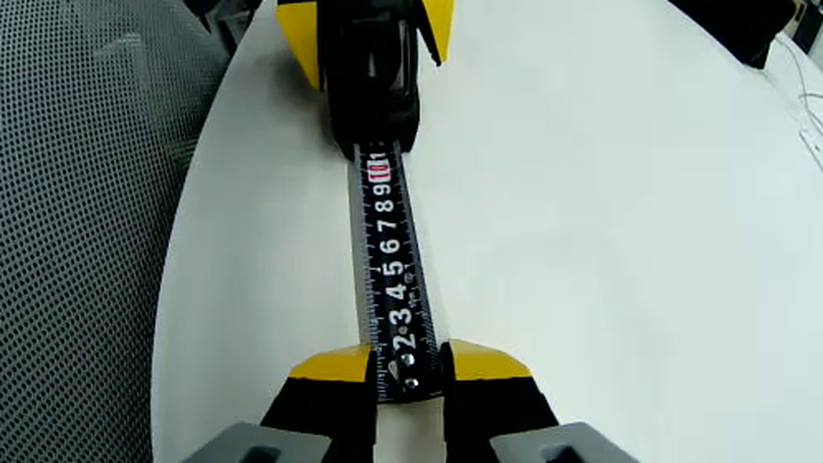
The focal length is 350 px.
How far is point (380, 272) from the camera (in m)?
0.134
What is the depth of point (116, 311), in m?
0.129
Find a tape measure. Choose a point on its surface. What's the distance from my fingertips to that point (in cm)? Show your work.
Where the fingertips would meet: at (412, 341), depth ≈ 12.5 cm
Tape measure: at (384, 230), depth ≈ 14.6 cm
Ahead = object depth − fingertip depth = 14.6 − 12.5 = 2.1 cm
Right of the fingertips ≈ -1.2 cm
Down from the fingertips ≈ -4.1 cm
Distance = √(ahead² + right² + down²) = √(2.1² + (-1.2)² + (-4.1)²) = 4.8 cm
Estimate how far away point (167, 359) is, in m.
0.119
